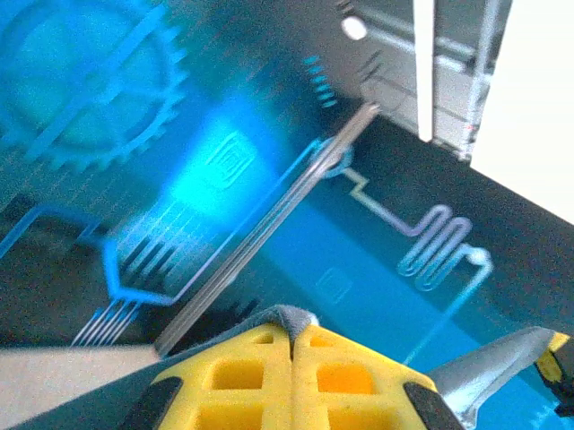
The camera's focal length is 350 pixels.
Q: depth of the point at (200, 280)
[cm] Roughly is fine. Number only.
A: 98
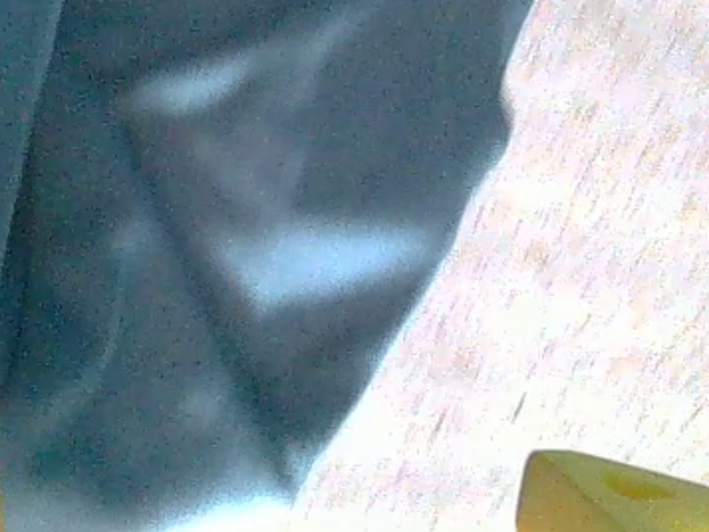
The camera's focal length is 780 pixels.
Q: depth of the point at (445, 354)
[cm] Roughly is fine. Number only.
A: 27
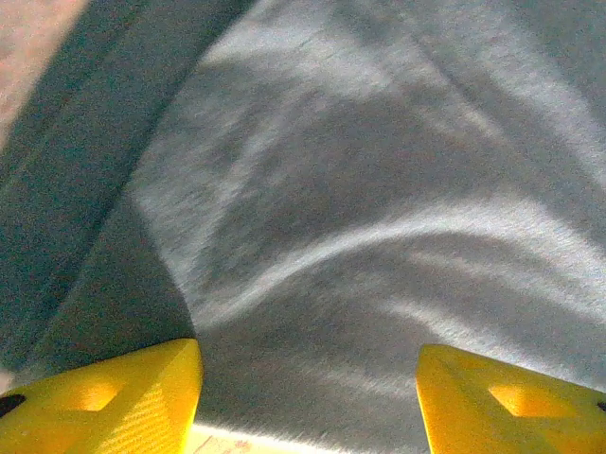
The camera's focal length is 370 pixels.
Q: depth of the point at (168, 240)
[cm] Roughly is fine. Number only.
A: 9
